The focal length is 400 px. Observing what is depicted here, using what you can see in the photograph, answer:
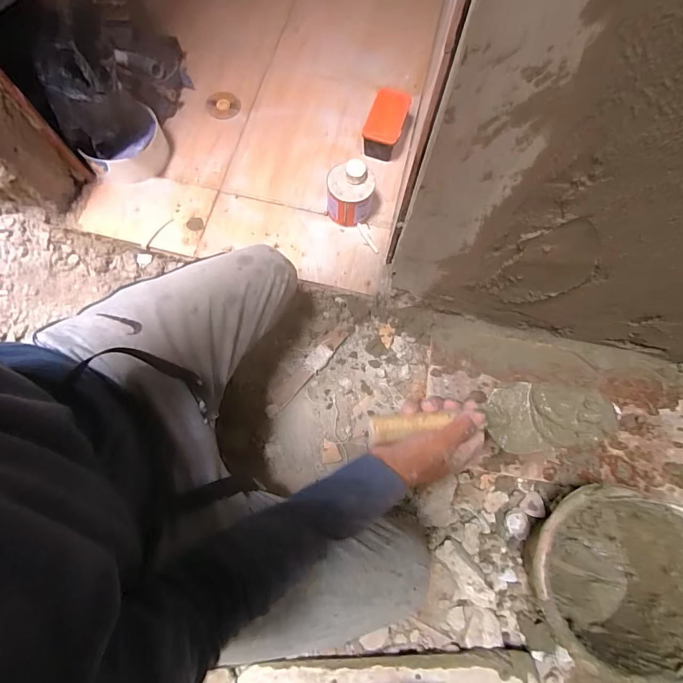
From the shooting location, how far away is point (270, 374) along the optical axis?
795 millimetres

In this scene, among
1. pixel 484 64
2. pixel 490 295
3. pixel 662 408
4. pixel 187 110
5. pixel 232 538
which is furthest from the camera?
pixel 187 110

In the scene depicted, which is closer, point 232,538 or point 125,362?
point 232,538

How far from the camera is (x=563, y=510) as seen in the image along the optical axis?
59.1 centimetres

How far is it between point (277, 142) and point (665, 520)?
1.052 m

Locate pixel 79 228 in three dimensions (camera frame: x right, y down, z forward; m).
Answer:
(-0.587, -0.253, 0.886)

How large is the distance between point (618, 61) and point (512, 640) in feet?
2.695

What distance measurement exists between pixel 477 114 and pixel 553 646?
2.675 feet

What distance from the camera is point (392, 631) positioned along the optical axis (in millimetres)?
683

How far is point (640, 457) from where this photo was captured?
2.433 feet

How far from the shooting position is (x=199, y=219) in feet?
2.933

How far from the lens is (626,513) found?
2.081 ft

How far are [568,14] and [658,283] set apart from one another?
42.3cm

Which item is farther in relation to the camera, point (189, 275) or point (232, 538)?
point (189, 275)

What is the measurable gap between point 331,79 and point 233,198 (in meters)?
0.451

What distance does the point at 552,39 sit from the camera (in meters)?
0.299

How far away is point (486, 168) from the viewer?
43.1cm

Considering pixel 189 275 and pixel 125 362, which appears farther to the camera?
pixel 189 275

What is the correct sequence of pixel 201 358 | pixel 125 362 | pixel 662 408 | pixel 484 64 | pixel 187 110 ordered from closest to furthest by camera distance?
pixel 484 64, pixel 125 362, pixel 201 358, pixel 662 408, pixel 187 110

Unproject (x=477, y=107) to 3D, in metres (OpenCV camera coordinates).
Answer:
(0.125, -0.217, 0.366)

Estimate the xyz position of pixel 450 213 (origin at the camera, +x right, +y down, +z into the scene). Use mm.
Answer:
(142, -166, 516)

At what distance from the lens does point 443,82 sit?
1.430ft

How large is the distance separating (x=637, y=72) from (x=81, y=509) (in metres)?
0.509
